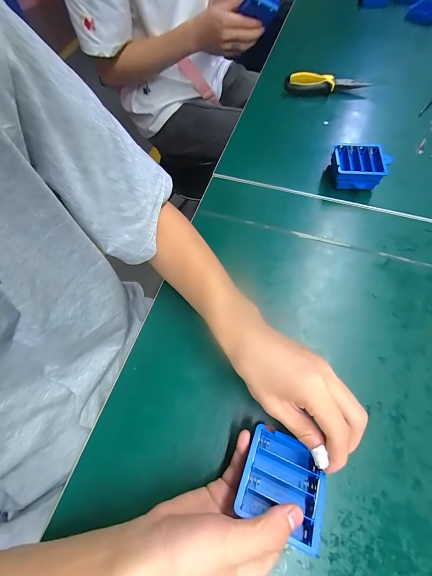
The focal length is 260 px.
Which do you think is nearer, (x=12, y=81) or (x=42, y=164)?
(x=12, y=81)

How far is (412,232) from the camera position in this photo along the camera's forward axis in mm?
376

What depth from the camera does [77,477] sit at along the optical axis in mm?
263

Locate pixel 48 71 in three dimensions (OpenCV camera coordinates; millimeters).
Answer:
(-114, -148, 180)

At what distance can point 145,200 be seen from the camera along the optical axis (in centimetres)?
28.0

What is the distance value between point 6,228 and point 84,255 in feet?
0.233

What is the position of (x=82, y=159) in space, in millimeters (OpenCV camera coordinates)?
(-112, -108, 221)

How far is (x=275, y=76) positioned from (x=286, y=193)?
12.63 inches

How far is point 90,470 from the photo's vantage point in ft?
0.876

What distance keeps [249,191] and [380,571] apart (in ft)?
1.546

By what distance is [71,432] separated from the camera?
383 millimetres

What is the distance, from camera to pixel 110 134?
236 millimetres

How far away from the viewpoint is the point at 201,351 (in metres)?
0.317

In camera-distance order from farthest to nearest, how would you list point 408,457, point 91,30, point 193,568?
point 91,30 → point 408,457 → point 193,568

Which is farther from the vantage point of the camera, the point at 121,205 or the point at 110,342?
the point at 110,342

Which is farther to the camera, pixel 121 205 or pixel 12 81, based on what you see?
pixel 121 205

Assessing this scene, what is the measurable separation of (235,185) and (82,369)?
1.198ft

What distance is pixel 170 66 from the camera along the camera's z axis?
68.0 cm

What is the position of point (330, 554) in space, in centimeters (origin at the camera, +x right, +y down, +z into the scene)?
(10.3, 24.1, 23.9)

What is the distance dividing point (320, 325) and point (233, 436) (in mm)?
164

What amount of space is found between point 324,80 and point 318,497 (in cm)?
65.2

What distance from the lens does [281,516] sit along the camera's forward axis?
0.192 metres

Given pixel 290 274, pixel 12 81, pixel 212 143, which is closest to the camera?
pixel 12 81
